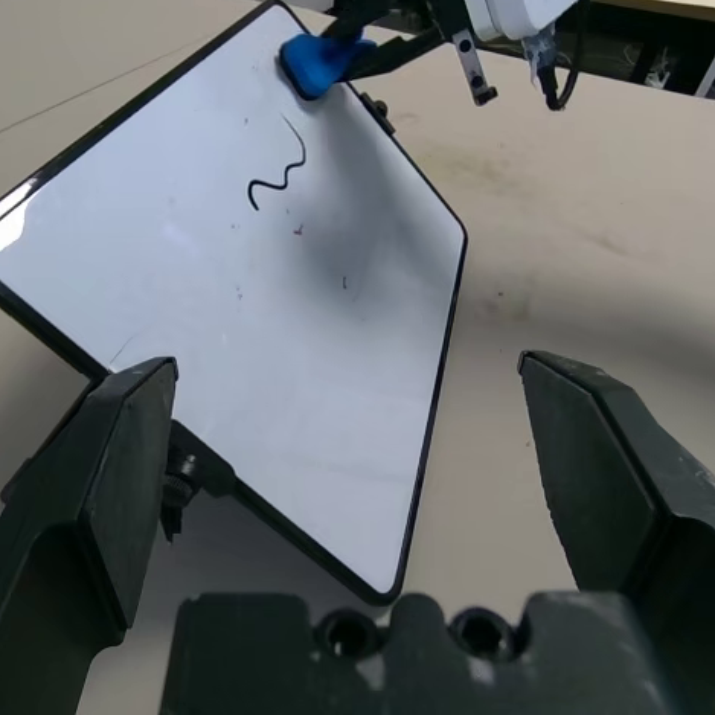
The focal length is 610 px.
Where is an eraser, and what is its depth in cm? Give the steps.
Pixel: (313, 58)
Endpoints: (307, 33), (344, 78)
Span in pixels = sqrt((344 - 307)**2 + (78 - 33)**2) = 58 px
Actual span ~ 1.3 cm
Depth = focal length * actual span / span in pixels = 610 * 1.3 / 58 = 13.7 cm
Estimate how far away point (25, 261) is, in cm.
7.3
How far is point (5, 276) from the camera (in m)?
0.071
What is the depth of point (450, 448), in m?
0.129
